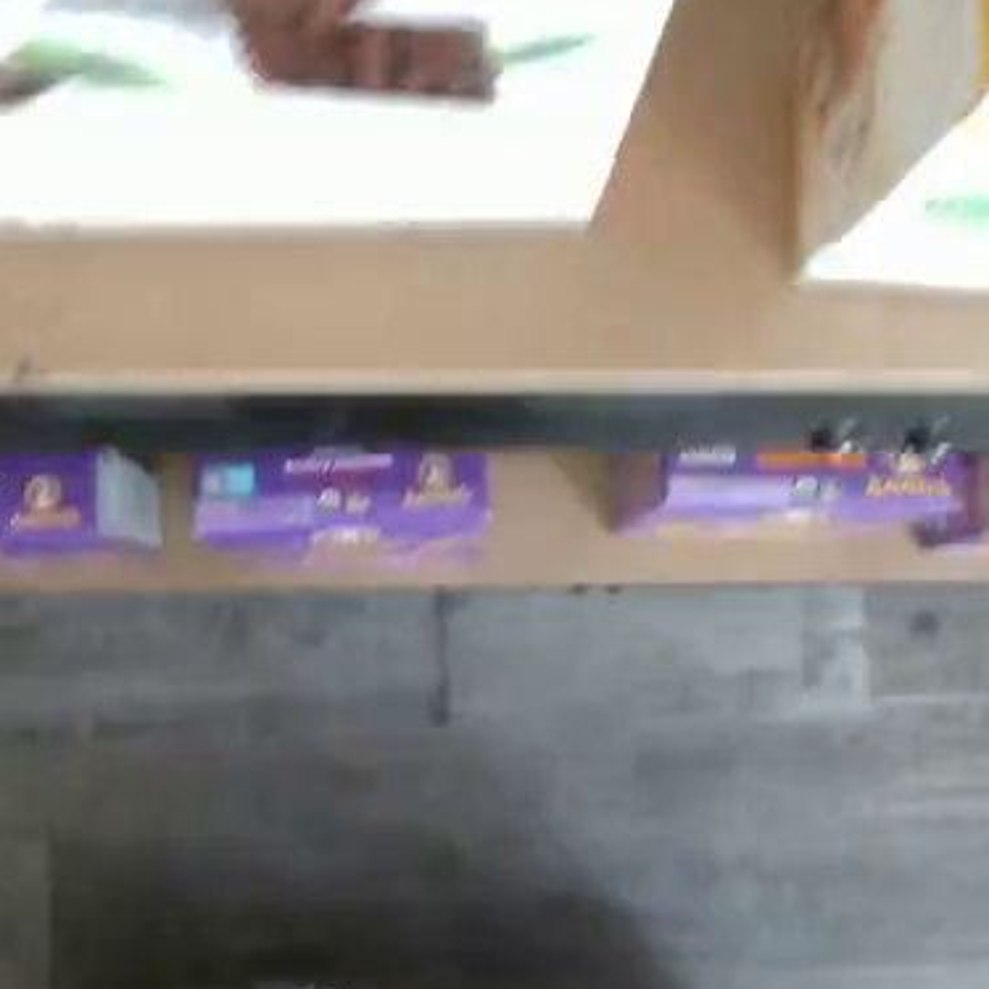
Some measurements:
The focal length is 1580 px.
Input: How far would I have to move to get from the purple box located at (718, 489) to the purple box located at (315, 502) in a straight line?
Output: ~18.8 cm
